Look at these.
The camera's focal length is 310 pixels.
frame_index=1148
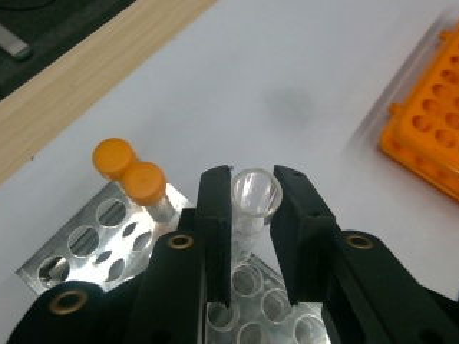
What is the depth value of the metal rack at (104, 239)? 193 mm
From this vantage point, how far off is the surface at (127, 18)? 395 mm
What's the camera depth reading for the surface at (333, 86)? 344 mm
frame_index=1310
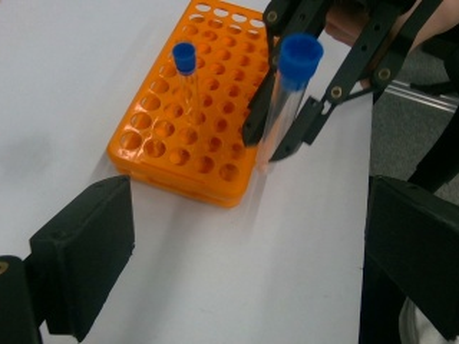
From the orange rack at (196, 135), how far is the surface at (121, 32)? 213 mm
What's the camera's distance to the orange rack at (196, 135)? 285 mm
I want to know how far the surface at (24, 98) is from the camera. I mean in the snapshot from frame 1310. 331 mm
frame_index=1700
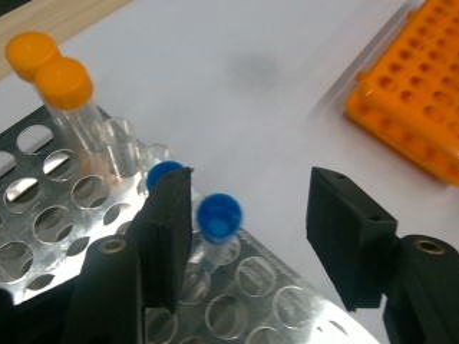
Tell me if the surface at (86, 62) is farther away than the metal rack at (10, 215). yes
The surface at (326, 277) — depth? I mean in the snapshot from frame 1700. 234 mm
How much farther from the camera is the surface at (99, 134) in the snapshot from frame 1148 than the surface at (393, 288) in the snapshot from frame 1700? 233 mm
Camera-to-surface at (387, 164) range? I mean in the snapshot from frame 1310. 1175 mm
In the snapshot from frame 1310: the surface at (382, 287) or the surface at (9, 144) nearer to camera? the surface at (9, 144)
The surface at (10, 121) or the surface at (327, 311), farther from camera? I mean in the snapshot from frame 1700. the surface at (10, 121)
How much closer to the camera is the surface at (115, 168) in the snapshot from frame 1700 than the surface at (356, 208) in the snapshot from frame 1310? 151 mm
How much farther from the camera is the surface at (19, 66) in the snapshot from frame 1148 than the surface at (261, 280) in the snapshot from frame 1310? 855 mm
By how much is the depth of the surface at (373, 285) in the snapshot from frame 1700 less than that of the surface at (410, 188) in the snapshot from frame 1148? 226 mm
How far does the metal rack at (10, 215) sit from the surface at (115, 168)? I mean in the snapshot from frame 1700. 56 mm
